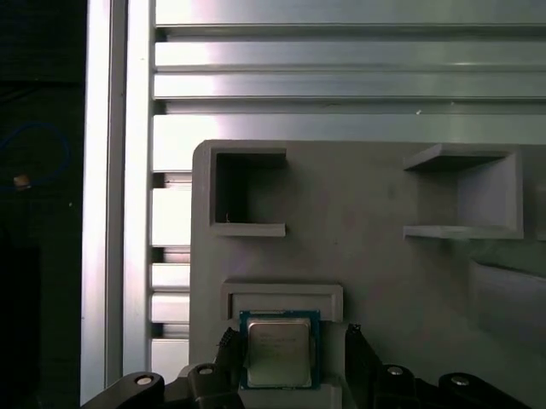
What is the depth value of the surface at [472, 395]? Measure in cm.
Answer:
9.0 cm
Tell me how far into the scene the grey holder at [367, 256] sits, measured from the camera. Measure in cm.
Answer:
17.1 cm
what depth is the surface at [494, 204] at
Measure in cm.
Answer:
14.1 cm
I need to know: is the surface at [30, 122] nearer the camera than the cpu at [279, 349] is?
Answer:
no
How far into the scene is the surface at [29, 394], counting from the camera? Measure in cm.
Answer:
100.1 cm
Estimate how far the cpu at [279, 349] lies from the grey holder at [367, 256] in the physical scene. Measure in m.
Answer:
0.063 m
